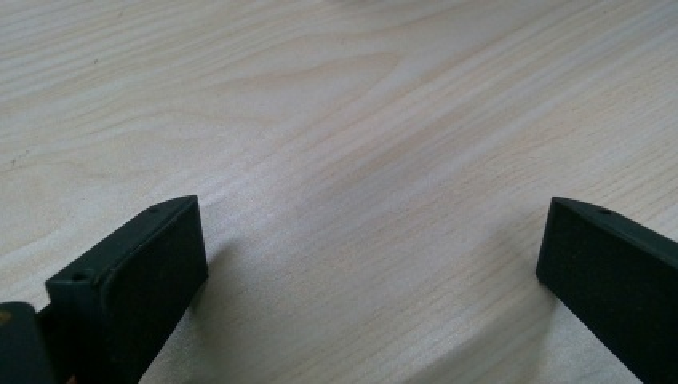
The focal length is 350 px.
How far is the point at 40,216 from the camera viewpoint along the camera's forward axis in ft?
0.388

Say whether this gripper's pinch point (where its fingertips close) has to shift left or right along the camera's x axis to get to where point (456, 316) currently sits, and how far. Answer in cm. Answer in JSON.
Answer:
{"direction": "right", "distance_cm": 2.7}

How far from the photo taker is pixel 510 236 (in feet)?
0.367

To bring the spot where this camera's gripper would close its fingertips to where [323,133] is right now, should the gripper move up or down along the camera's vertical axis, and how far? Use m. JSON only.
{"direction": "up", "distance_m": 0.030}

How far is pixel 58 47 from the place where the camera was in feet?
0.493

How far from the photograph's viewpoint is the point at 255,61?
0.487 ft

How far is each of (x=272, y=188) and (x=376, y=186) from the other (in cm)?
3.7

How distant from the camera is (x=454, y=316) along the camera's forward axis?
0.109 meters

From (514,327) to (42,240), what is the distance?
0.154 metres

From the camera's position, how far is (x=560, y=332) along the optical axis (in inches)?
3.70

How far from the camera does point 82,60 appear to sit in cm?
14.8

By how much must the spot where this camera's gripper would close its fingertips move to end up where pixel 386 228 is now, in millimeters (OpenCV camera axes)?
(6, 5, 4)

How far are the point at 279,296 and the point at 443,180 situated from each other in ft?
0.229

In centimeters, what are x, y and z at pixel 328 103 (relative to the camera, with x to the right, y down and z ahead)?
(-0.4, -3.6, 13.9)

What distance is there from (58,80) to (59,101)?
12 mm

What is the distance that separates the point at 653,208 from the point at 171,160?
0.162 m

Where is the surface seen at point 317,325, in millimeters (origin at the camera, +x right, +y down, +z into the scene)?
(-7, 41, 107)

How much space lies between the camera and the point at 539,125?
0.137 m

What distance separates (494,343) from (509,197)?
0.050m

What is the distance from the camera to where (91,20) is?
158mm

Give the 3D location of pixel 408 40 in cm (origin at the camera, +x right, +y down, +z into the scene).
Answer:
(3.1, -6.7, 15.3)

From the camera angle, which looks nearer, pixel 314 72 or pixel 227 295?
pixel 227 295

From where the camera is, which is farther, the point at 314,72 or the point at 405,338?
the point at 314,72

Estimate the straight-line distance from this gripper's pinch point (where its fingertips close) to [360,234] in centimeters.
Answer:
0.8
